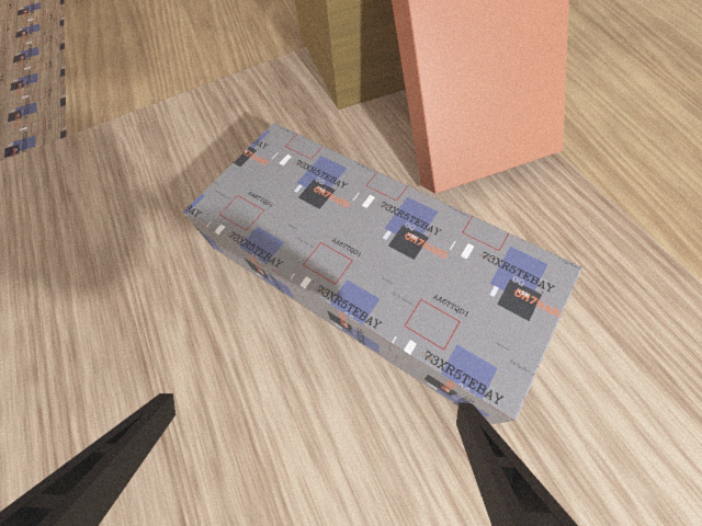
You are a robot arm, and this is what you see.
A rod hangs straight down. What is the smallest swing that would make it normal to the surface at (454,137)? About 55°
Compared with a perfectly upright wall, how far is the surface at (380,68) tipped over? About 0°
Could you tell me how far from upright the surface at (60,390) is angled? About 90°
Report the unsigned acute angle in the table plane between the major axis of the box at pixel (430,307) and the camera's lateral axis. About 34°
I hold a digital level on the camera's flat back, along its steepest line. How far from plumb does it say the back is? About 63°
